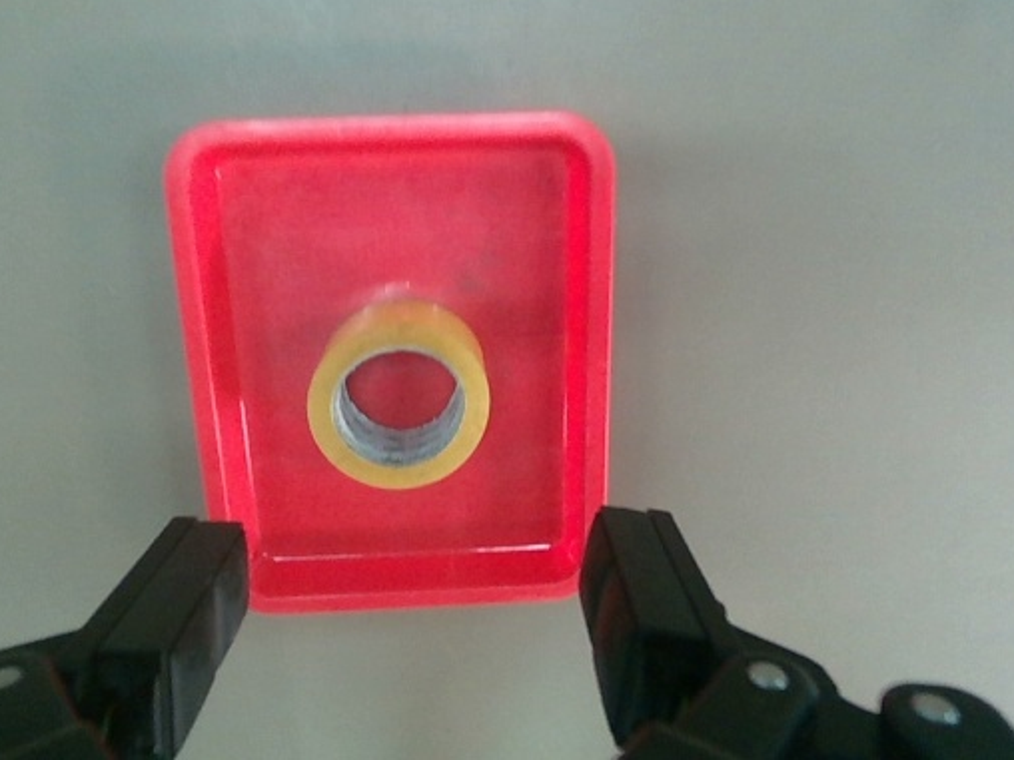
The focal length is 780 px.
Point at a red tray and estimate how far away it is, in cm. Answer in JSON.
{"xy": [312, 222], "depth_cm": 48.8}
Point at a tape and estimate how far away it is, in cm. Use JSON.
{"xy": [382, 455], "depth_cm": 49.2}
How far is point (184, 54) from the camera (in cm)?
45.8
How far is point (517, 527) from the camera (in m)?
0.552
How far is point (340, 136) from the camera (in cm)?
45.7
